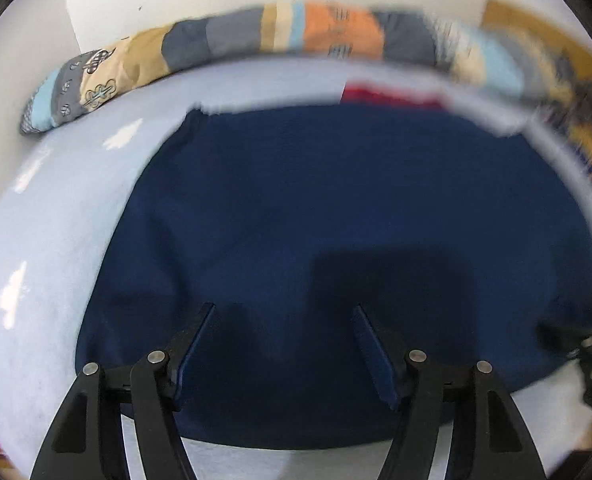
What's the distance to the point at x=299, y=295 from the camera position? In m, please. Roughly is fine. 0.13
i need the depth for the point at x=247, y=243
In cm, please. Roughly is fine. 15
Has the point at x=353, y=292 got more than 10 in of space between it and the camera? No.
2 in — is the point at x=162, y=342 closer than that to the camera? No.
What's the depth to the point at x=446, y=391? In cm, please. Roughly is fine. 6
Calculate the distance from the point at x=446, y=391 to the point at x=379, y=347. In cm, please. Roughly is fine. 3
